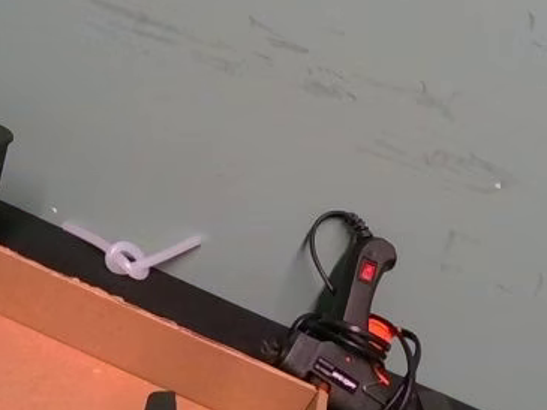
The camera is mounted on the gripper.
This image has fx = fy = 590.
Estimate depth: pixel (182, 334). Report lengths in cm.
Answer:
30.2 centimetres, roughly.
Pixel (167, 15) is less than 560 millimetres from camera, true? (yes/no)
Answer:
Yes.
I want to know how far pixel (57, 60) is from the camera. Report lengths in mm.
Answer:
Looks like 384 millimetres.
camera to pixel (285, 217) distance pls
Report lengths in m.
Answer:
I'd estimate 0.384 metres.
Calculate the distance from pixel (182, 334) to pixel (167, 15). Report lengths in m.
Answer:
It comes to 0.191 metres.
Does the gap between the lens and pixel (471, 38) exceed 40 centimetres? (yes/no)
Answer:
No.
